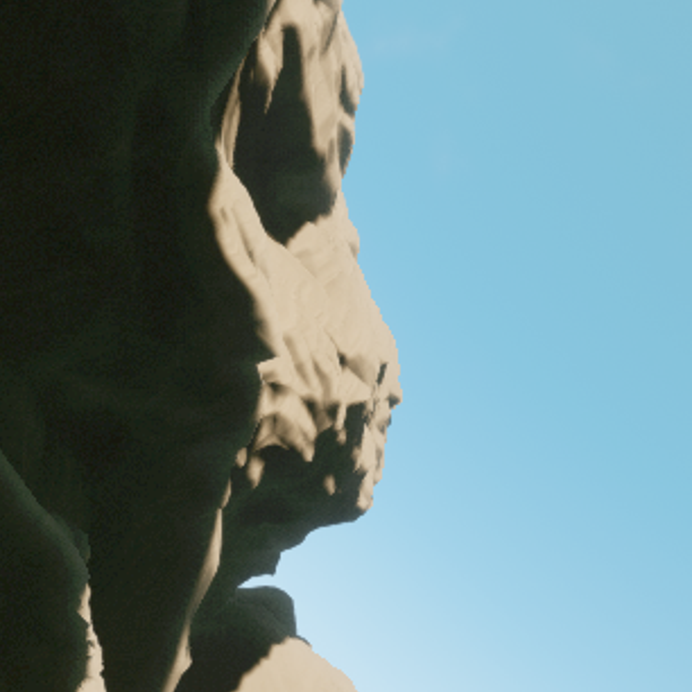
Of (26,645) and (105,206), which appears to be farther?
(105,206)

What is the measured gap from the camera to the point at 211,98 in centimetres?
2821

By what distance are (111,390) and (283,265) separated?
19590 millimetres

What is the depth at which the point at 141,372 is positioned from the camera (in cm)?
2744

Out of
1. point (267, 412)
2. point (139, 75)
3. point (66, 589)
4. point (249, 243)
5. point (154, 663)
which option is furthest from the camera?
point (267, 412)

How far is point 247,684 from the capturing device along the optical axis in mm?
42764

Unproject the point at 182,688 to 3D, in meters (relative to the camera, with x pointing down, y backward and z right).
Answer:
(19.47, -40.31, -9.36)

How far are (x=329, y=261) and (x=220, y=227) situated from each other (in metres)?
24.6

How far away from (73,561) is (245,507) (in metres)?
24.7

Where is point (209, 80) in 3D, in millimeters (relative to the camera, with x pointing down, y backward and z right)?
(-9739, -26827, -5092)

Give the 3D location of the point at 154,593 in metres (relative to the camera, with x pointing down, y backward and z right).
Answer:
(11.25, -32.26, -8.70)

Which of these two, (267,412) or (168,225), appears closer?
(168,225)

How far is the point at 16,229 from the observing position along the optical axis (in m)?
19.8

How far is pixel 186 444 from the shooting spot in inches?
1210

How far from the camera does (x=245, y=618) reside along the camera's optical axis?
4864cm

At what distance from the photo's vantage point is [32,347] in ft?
73.4

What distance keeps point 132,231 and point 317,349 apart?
2025cm

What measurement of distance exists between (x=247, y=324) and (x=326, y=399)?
15.2 meters

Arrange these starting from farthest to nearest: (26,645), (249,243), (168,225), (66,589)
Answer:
(249,243)
(168,225)
(66,589)
(26,645)

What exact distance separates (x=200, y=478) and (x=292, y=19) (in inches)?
1123

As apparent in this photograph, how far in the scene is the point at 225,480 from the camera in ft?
108

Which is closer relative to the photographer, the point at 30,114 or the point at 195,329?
the point at 30,114

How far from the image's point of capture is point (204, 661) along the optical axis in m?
42.4
